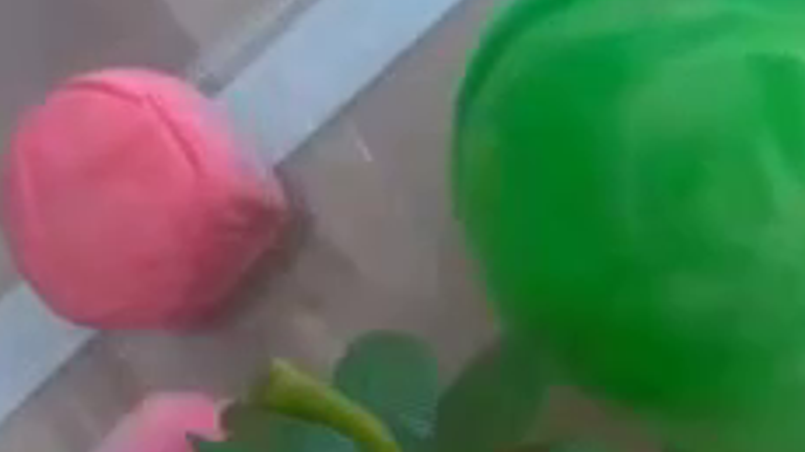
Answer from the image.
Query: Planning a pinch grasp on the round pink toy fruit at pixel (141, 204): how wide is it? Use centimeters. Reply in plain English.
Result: The width of the round pink toy fruit at pixel (141, 204) is 2.9 cm.
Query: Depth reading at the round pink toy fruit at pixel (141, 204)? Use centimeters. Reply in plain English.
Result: The estimated depth of the round pink toy fruit at pixel (141, 204) from the camera is 11.9 cm.
